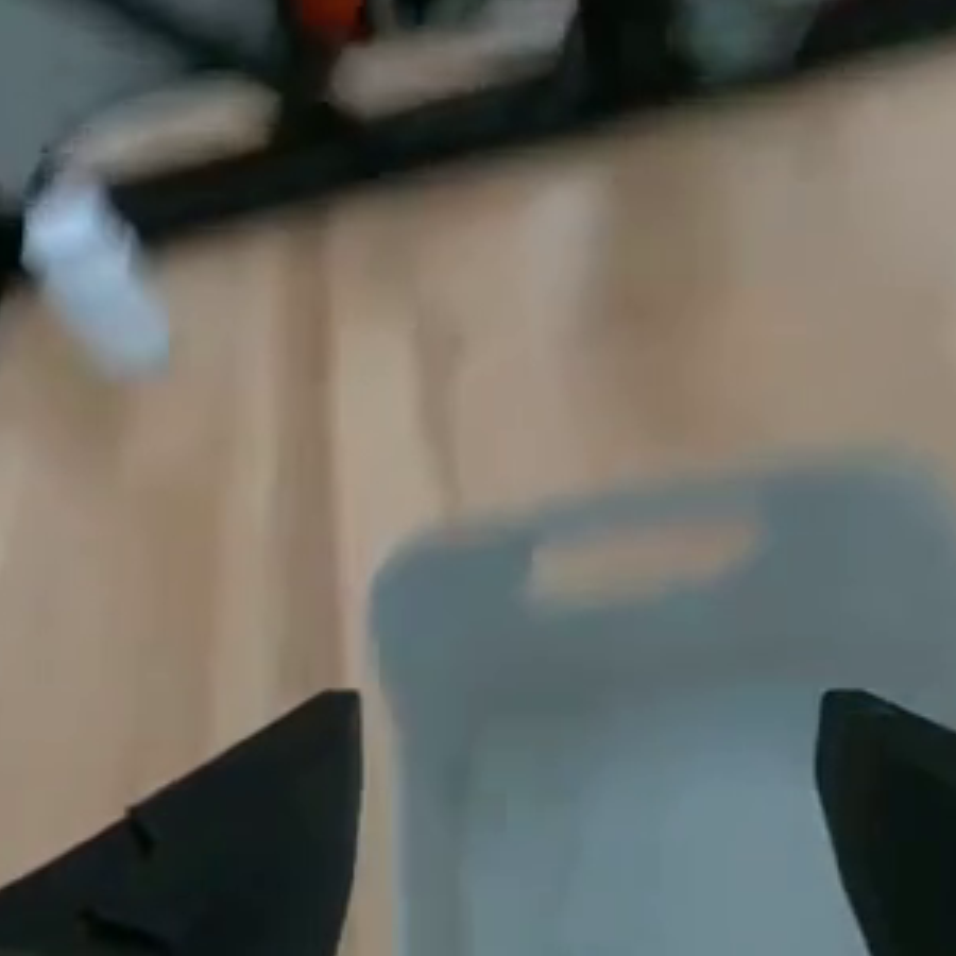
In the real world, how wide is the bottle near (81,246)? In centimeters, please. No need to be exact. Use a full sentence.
Measured across, the bottle near (81,246) comes to 5 cm.
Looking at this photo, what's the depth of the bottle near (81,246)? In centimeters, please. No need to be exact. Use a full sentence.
From where the picture was taken, the bottle near (81,246) is about 43 cm away.
